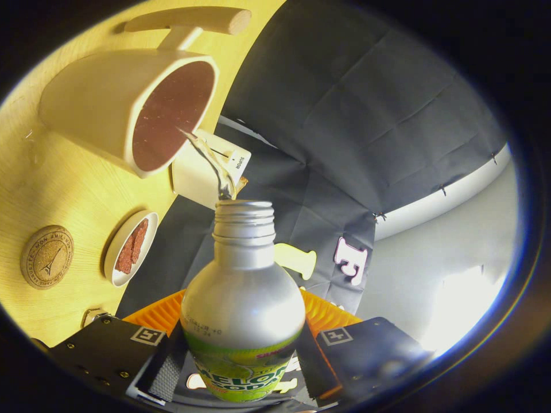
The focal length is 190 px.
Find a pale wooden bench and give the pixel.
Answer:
(38, 171)

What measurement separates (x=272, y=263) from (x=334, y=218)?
0.985 meters

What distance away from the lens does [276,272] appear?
0.086 meters

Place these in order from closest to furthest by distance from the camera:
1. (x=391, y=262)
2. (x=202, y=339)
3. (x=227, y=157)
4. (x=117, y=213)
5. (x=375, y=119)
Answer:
1. (x=202, y=339)
2. (x=117, y=213)
3. (x=227, y=157)
4. (x=375, y=119)
5. (x=391, y=262)

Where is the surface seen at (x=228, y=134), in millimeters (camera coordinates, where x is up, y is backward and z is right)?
(405, -833, -216)

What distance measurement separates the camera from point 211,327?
62 mm

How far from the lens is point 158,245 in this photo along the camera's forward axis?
0.535 metres

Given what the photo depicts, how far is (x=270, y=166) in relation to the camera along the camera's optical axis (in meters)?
0.892

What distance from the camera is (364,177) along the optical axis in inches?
39.01

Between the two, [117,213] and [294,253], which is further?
[294,253]

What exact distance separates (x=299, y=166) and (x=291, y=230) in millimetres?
409

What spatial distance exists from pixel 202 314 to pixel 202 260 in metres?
0.604

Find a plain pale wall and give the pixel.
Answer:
[434,252]

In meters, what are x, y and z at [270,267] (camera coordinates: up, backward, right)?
(-0.033, -0.086, -0.002)

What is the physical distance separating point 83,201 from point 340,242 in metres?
1.073

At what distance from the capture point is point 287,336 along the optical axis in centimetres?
6.9

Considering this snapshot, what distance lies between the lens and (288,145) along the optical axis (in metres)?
0.913

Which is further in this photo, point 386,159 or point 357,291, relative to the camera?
point 357,291

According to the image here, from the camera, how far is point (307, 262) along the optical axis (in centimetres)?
83.7
